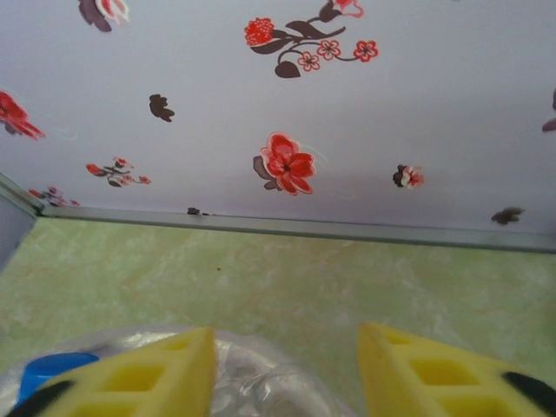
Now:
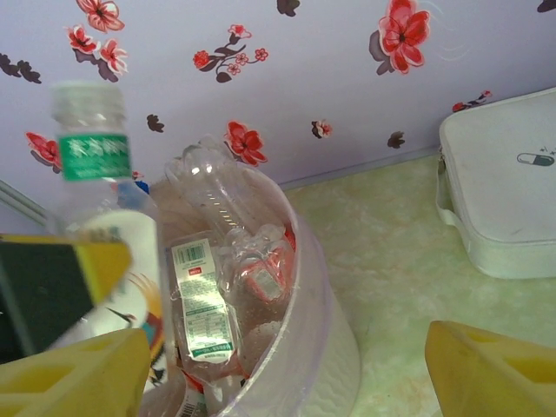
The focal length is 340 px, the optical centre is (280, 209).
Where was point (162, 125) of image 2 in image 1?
[172, 113]
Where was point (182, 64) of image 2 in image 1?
[223, 32]
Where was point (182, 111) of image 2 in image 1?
[206, 102]
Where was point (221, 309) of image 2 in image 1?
out of view
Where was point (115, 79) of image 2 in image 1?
[107, 28]
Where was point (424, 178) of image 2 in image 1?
[542, 291]
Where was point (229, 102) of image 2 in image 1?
[284, 109]
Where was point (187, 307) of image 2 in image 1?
out of view
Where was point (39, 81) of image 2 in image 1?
out of view
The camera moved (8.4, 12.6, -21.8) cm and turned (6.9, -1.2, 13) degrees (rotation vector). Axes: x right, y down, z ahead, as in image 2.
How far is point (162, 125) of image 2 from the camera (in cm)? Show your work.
In image 1: (172, 113)
Lens distortion: small
Without the rotation = (172, 113) rotated by (-6.9, 1.2, -13) degrees = (168, 181)
Disparity in y = 181 - 125 = 56 px
Pixels from centre = 181 - 209 = -28 px
Depth = (focal length * move down - pixels from centre * move ahead) / disparity = (340 * 12.6 - (-28) * (-21.8)) / 56 = (4284 - 610.4) / 56 = 3673.6 / 56 = 65.6 cm
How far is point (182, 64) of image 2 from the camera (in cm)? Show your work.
In image 1: (223, 32)
Lens distortion: small
Without the rotation = (223, 32) rotated by (-6.9, 1.2, -13) degrees = (201, 97)
Disparity in y = 97 - 64 = 33 px
Pixels from centre = 97 - 209 = -112 px
Depth = (focal length * move down - pixels from centre * move ahead) / disparity = (340 * 12.6 - (-112) * (-21.8)) / 33 = (4284 - 2441.6) / 33 = 1842.4 / 33 = 55.8 cm
